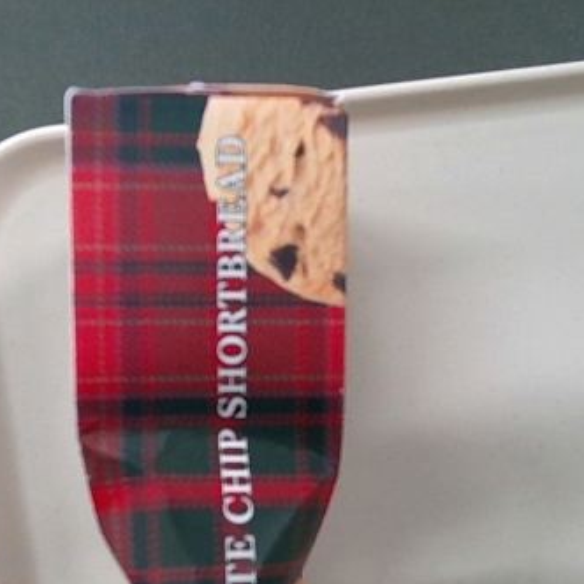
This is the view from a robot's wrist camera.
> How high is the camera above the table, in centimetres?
17.5 cm
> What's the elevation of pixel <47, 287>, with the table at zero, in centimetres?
0.0 cm
